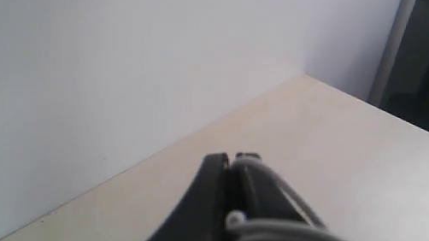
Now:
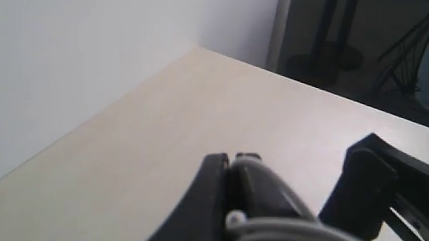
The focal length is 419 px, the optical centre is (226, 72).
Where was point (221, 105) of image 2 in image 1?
[324, 136]
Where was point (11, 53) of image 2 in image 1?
[143, 64]
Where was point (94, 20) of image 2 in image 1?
[213, 41]
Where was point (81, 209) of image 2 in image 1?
hidden
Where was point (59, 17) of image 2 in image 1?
[185, 35]
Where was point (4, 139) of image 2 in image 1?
[126, 141]
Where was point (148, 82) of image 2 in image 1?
[252, 104]
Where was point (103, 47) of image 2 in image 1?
[218, 66]
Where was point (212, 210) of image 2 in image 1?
on the gripper
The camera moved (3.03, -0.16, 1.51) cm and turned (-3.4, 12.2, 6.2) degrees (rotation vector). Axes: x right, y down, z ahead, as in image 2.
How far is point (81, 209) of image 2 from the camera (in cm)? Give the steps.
Match in image 1: hidden, so can't triangulate
Estimated depth ≈ 56.6 cm
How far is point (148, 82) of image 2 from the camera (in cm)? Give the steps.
Match in image 1: (252, 104)
Lens distortion: small
Corrected for the turn = (252, 104) rotated by (3.4, -12.2, -6.2) degrees = (164, 81)
Shift in x = 164 - 148 = 16 px
Pixels from centre = 164 - 226 = -62 px
Depth = (focal length × move right - pixels from centre × move ahead) / shift = (419 × 3.03 - (-62) × 1.51) / 16 = (1269.57 - (-93.62)) / 16 = 1363.19 / 16 = 85.2 cm
